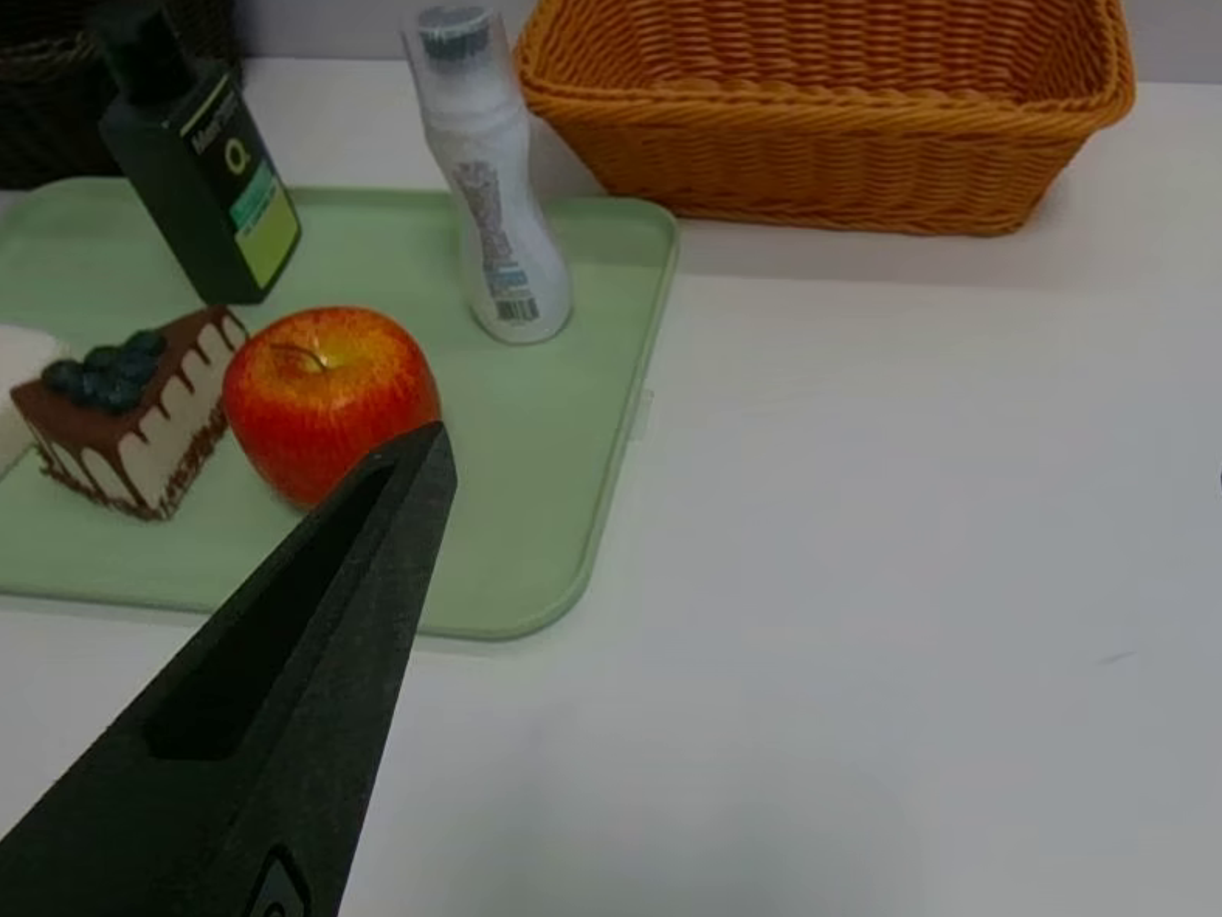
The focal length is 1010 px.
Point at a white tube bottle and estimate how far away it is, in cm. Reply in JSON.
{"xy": [455, 42], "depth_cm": 36.6}
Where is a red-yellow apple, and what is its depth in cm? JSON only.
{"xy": [331, 387], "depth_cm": 36.4}
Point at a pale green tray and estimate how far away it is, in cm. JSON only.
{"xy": [69, 270], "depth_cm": 52.4}
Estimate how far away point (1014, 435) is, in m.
0.43
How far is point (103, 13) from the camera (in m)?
0.41
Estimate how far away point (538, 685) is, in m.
0.36
